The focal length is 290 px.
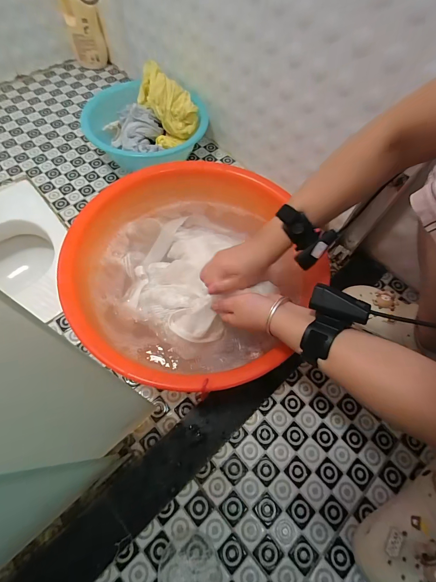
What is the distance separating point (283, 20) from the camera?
1.653 ft

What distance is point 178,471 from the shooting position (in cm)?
45.7

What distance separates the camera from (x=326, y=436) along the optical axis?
504 millimetres

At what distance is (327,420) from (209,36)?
33.06 inches

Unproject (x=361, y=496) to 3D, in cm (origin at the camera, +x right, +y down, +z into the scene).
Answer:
(23.6, 33.9, 47.2)

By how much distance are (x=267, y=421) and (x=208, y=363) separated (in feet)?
0.486

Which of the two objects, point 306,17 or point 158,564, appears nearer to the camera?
point 158,564

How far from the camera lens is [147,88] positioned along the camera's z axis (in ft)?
2.482

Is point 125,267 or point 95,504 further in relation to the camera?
point 125,267

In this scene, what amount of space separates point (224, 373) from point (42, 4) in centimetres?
112.7

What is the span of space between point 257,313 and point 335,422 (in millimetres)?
278

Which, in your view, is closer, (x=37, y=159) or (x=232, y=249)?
(x=232, y=249)

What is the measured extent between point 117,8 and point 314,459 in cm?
119.2

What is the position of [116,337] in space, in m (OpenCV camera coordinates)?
(-0.178, 0.082, 0.502)

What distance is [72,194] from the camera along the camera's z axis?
2.460 ft

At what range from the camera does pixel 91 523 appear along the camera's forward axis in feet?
1.412

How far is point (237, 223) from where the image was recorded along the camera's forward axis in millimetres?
658

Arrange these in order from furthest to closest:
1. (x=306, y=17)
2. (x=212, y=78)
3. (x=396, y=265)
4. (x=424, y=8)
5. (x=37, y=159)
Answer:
(x=37, y=159) > (x=212, y=78) > (x=396, y=265) > (x=306, y=17) > (x=424, y=8)

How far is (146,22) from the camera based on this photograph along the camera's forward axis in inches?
28.60

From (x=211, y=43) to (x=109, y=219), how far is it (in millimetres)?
464

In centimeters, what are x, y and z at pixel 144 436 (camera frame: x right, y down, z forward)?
(-12.9, 25.5, 50.0)

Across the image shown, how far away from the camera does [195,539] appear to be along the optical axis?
425 mm

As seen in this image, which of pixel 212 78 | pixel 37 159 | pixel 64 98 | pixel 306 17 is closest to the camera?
pixel 306 17
